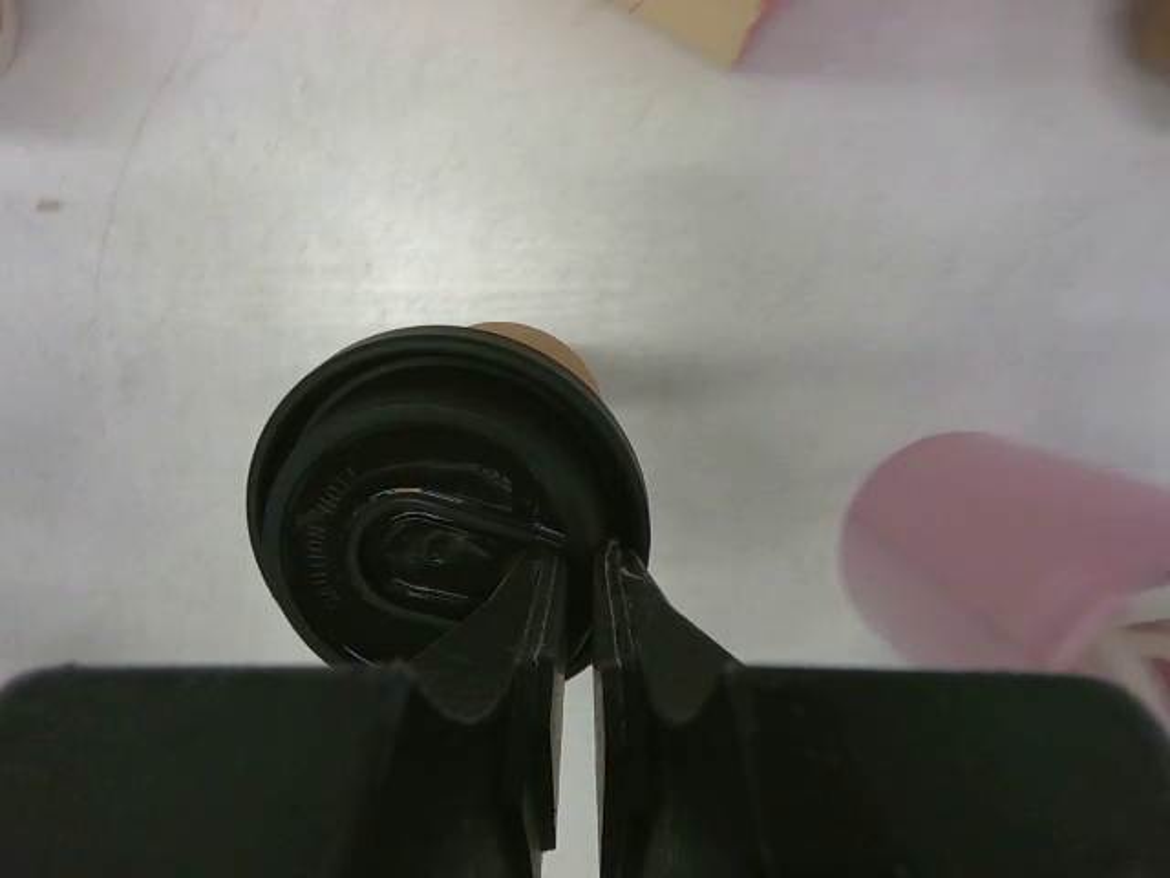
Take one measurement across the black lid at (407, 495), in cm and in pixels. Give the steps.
Real span ≈ 8.5 cm
Edges: (249, 488), (648, 506)
Span in the image = √((648 − 249)² + (506 − 488)²) = 399 px
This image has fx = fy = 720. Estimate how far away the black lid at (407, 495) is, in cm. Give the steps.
Distance = focal length × real span ÷ span in the image = 720 × 8.5 ÷ 399 = 15.3 cm
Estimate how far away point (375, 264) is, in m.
0.316
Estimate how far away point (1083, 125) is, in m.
0.295
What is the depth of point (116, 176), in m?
0.316
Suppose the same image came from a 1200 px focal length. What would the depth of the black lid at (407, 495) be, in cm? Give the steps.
Distance = focal length × real span ÷ span in the image = 1200 × 8.5 ÷ 399 = 25.6 cm
